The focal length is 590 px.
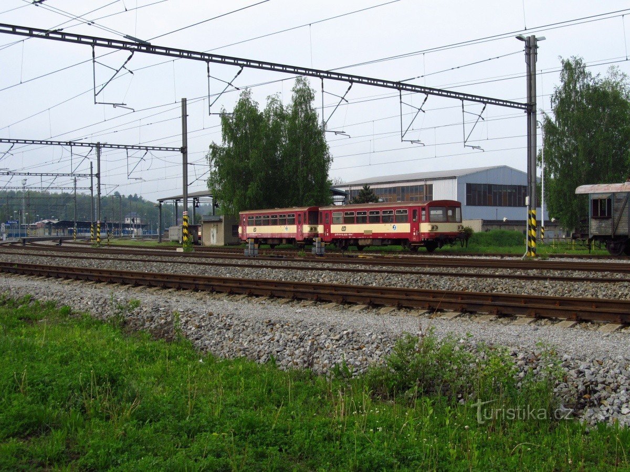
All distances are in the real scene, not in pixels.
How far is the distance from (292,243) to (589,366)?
33118 mm

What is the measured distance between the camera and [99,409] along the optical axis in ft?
18.6

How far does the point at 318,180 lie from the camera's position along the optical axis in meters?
50.2

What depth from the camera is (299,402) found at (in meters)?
6.38

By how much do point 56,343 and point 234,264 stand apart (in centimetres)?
1345

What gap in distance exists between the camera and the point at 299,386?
7.14 m

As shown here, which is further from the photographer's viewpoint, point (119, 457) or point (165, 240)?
point (165, 240)

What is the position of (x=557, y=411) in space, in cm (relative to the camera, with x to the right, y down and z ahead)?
(244, 177, 595)

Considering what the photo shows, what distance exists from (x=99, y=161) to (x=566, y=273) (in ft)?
129

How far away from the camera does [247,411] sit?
573 cm

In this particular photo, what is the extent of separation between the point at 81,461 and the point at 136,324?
23.8 feet

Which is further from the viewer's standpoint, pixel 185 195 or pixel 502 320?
pixel 185 195

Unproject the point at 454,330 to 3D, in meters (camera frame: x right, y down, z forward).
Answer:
(2.28, 1.53, 9.64)

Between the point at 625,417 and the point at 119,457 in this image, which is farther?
the point at 625,417

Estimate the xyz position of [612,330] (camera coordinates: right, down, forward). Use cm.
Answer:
(485, 153, 965)

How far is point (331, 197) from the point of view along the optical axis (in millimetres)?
52094

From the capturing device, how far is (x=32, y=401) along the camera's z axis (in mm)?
5805

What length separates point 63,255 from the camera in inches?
1259

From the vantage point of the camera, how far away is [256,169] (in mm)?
49438

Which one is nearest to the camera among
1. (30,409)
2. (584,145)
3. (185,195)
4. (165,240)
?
(30,409)

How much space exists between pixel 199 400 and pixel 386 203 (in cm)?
2826

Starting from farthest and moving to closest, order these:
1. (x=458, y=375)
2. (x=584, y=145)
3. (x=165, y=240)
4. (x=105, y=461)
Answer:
(x=165, y=240) → (x=584, y=145) → (x=458, y=375) → (x=105, y=461)

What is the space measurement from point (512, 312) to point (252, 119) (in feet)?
141
